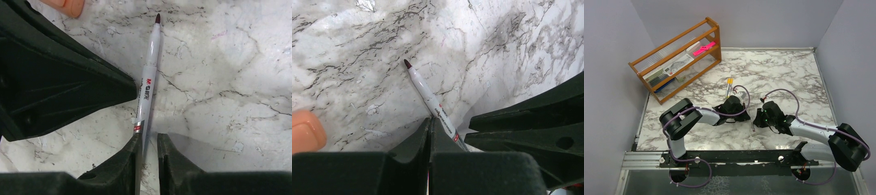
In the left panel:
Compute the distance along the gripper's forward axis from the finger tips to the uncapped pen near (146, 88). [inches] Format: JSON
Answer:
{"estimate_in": 1.0}
